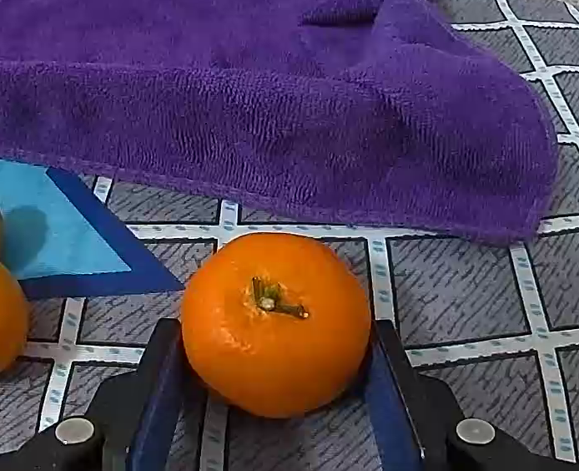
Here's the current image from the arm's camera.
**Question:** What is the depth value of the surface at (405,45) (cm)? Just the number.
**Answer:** 13.6

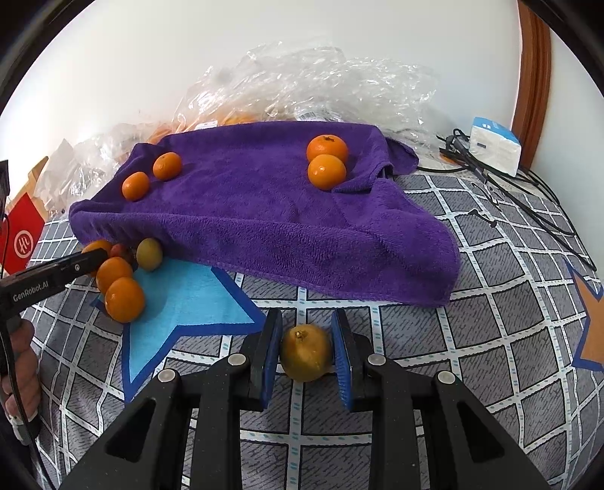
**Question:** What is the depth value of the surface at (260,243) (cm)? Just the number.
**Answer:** 13.2

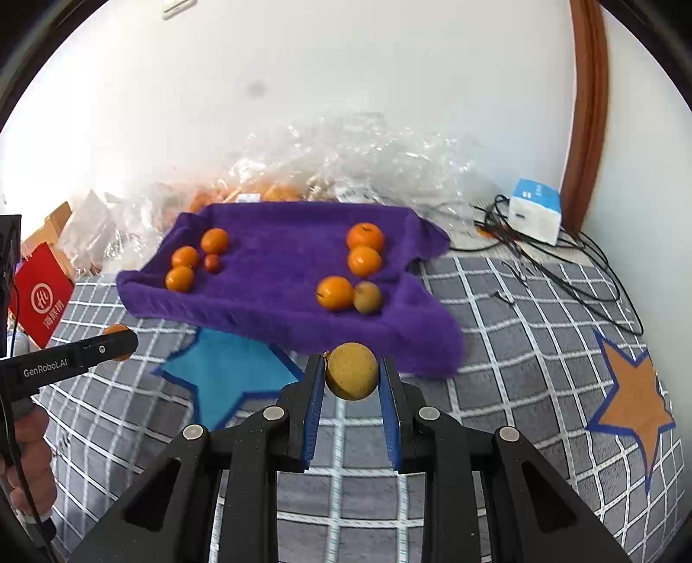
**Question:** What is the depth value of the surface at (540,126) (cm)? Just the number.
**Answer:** 34.2

